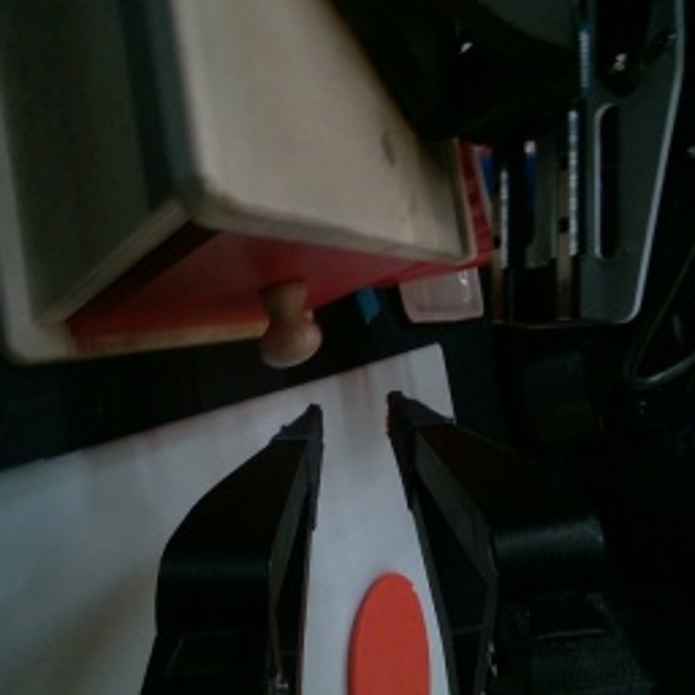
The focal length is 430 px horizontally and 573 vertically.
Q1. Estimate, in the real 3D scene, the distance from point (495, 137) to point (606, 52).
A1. 4 centimetres

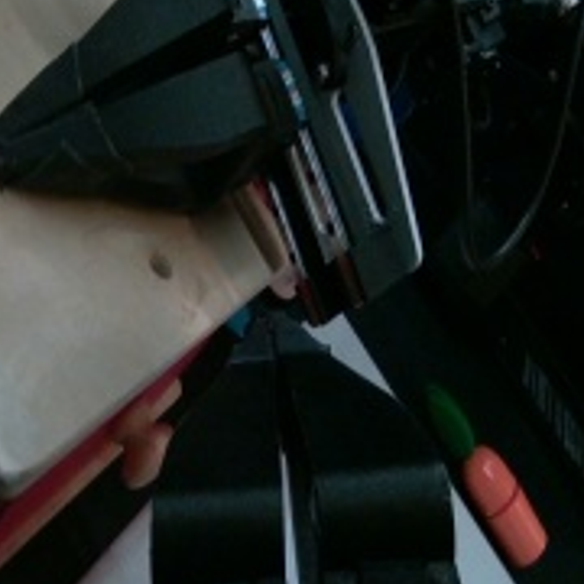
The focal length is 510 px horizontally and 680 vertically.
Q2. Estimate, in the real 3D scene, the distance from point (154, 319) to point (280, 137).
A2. 6 centimetres

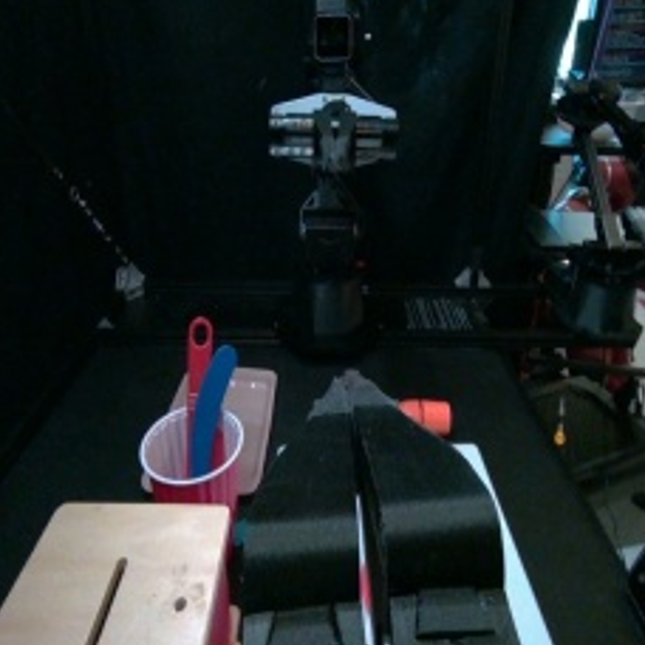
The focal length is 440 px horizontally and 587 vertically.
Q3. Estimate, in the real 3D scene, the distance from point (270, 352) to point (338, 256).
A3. 16 centimetres

